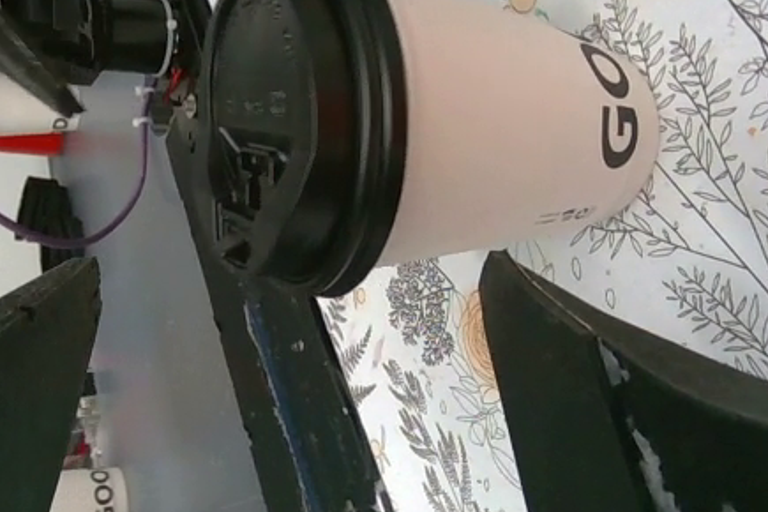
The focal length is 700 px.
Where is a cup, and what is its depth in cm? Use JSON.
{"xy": [396, 120], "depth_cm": 14.3}
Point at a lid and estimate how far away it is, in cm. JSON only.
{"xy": [302, 94], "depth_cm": 14.6}
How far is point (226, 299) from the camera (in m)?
0.486
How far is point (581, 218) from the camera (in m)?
0.206
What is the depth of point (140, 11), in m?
0.533
